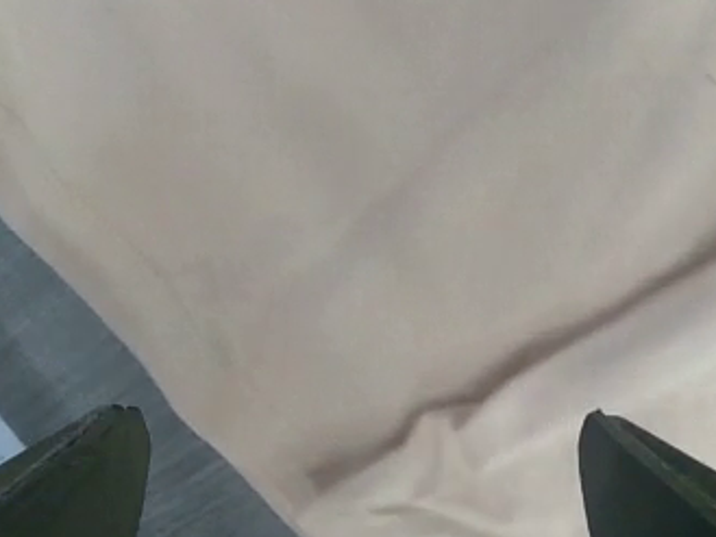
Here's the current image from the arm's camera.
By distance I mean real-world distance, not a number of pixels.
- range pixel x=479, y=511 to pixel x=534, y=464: 23 millimetres.
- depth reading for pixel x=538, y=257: 218 millimetres.
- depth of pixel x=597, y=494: 134 millimetres.
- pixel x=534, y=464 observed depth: 236 millimetres.
